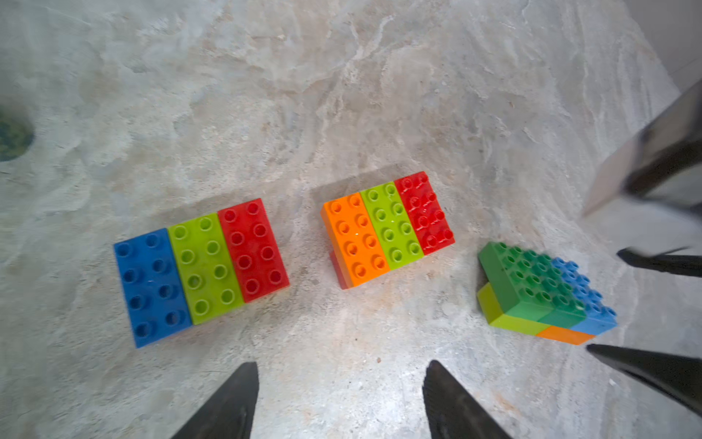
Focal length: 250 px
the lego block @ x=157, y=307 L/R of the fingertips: Left
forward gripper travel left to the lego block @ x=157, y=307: 2.0 in
